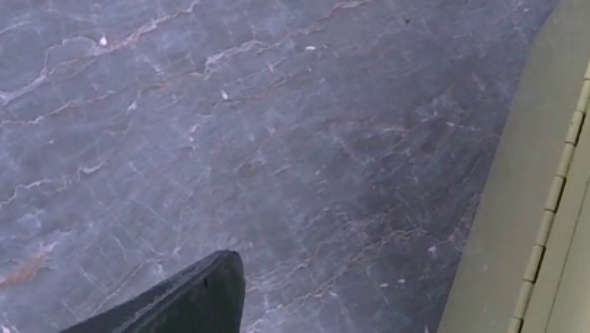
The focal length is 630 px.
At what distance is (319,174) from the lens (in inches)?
15.16

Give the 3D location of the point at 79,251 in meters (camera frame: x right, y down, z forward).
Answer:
(-0.117, 0.049, 0.387)

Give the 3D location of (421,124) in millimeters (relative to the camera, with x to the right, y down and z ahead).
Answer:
(79, -26, 386)

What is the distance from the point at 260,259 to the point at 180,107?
0.103 m

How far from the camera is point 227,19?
1.349ft

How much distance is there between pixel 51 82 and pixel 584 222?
1.081 feet

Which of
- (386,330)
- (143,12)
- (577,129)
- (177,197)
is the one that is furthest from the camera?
(143,12)

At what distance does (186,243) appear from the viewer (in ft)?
1.256

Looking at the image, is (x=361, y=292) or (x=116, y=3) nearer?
(x=361, y=292)

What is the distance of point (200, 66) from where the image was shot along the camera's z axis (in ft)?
1.331

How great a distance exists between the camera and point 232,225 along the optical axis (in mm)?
383

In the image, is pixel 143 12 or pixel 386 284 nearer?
pixel 386 284

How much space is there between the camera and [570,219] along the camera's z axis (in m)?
0.186

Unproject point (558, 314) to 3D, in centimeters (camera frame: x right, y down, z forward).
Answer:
(7.8, 4.4, 17.5)

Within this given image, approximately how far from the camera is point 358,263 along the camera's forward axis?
37.1cm

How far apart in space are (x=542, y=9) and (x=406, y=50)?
9.6cm

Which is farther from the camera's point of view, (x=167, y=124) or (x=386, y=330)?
(x=167, y=124)

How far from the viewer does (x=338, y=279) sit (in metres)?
0.370

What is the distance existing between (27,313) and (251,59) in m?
0.190

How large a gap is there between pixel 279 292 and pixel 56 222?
0.432ft

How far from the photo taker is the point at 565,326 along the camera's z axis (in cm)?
17.1

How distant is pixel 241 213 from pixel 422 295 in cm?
11.6

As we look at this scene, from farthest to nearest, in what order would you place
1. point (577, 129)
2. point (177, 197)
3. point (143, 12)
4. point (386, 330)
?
point (143, 12), point (177, 197), point (386, 330), point (577, 129)
